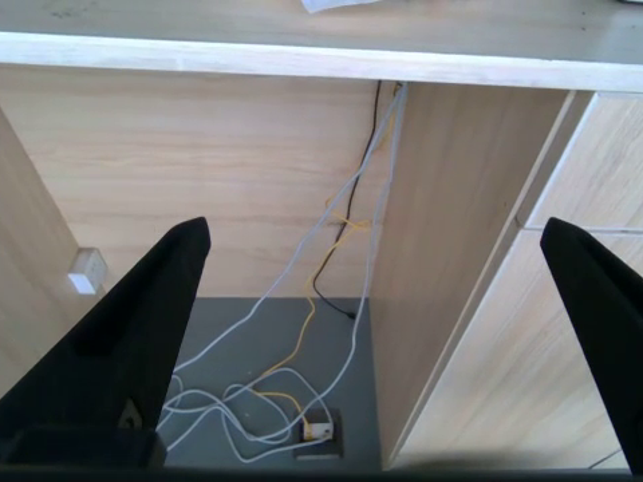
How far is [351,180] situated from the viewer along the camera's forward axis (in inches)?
39.56

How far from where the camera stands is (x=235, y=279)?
1.282 meters

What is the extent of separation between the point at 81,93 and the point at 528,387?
0.936m

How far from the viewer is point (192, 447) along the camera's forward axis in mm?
1076

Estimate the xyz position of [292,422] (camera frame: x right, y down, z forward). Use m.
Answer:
(-0.067, 0.454, 1.102)

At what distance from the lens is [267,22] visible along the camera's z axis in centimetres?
27.9

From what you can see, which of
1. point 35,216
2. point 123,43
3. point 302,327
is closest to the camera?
point 123,43

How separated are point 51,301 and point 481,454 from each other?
998 millimetres

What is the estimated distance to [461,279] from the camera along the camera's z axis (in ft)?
1.650

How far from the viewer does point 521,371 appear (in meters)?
0.577

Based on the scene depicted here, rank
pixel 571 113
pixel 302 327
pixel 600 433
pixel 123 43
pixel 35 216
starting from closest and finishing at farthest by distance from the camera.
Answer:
1. pixel 123 43
2. pixel 571 113
3. pixel 600 433
4. pixel 35 216
5. pixel 302 327

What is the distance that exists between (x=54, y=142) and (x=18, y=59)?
2.608 feet

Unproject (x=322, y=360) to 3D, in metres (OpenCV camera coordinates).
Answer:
(0.007, 0.326, 1.197)

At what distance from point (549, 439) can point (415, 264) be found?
426 millimetres

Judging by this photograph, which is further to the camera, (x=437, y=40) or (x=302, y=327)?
(x=302, y=327)

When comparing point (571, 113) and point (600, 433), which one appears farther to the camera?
point (600, 433)

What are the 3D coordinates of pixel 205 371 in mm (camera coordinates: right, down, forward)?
(-302, 348, 1189)

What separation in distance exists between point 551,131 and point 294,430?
97.6 cm

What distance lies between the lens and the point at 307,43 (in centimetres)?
25.9

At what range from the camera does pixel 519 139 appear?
37.6 centimetres

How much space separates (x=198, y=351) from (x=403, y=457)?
2.066ft

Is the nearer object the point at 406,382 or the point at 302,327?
the point at 406,382

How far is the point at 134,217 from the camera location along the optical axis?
43.67 inches
